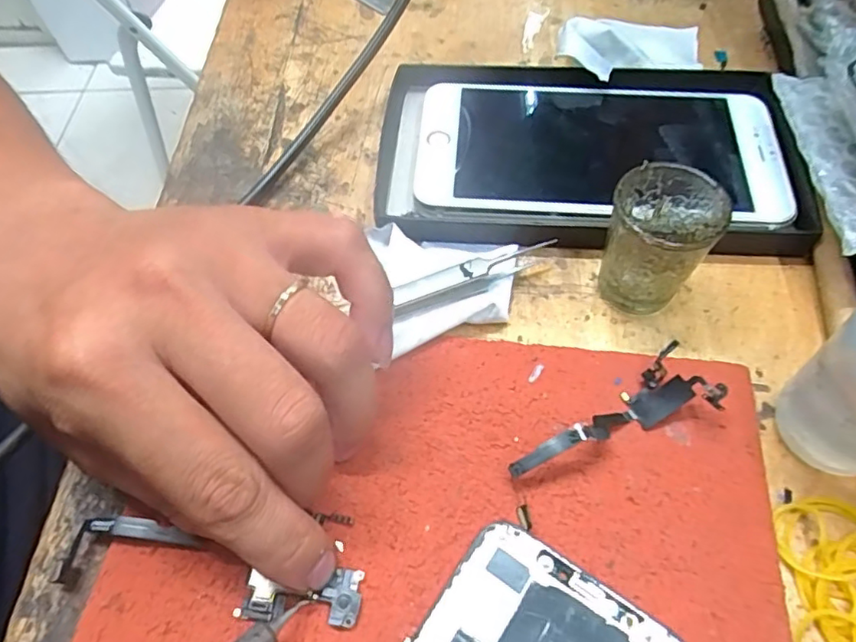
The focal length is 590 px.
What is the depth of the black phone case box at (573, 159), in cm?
25.8
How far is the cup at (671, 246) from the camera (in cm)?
21.0
